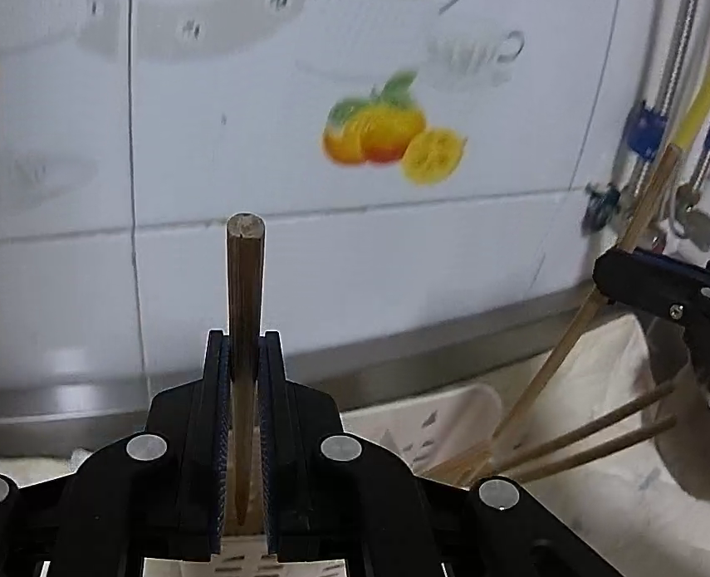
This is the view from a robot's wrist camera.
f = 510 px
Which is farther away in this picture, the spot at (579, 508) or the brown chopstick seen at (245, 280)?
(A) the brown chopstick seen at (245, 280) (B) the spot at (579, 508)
(B)
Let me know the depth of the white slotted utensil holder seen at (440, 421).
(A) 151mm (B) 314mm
(B)
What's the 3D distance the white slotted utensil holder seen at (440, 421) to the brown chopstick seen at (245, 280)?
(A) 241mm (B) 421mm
(A)
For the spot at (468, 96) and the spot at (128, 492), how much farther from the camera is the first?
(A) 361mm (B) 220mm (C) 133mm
(B)
